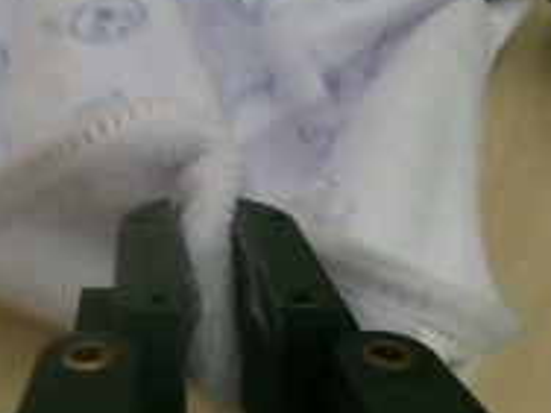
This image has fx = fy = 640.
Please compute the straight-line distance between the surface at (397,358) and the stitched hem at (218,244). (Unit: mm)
37 millimetres
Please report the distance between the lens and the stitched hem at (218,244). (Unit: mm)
102 millimetres
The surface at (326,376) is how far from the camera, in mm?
77 millimetres
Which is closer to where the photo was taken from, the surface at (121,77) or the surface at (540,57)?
the surface at (121,77)
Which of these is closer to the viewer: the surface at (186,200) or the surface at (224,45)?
the surface at (186,200)
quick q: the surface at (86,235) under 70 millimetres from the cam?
no
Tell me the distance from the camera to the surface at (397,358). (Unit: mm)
73 millimetres
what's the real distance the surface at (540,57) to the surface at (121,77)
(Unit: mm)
329 millimetres
